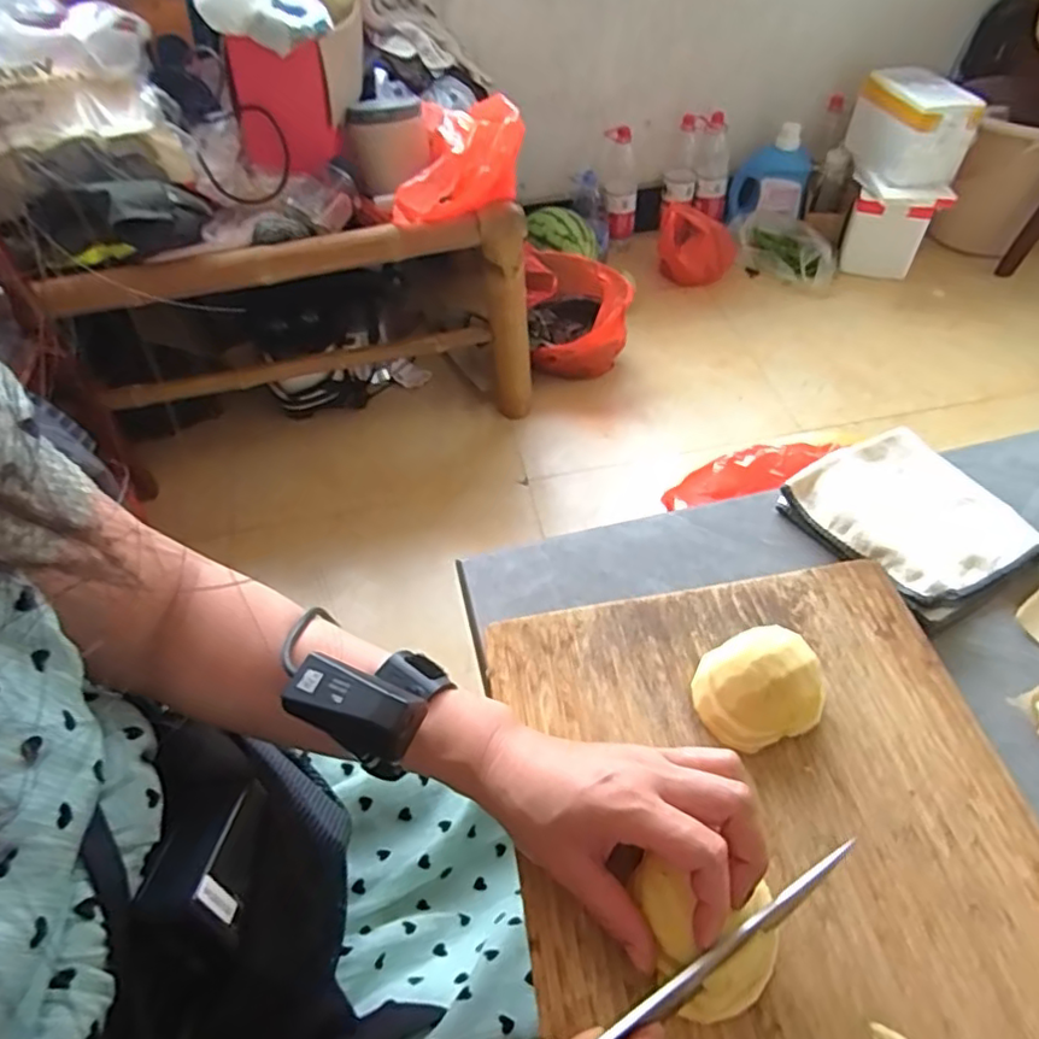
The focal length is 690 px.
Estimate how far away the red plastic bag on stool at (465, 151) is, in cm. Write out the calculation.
Edges: (430, 102), (430, 224)
Physical size across the line of sight ≈ 20.4 cm
Apparent size = 224 - 102 = 122 px
Depth = focal length · physical size / apparent size = 690 · 20.4 / 122 = 115.4 cm
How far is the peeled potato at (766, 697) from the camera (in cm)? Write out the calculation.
Edges: (691, 690), (826, 690)
Physical size across the line of sight ≈ 7.8 cm
Apparent size = 826 - 691 = 135 px
Depth = focal length · physical size / apparent size = 690 · 7.8 / 135 = 39.9 cm
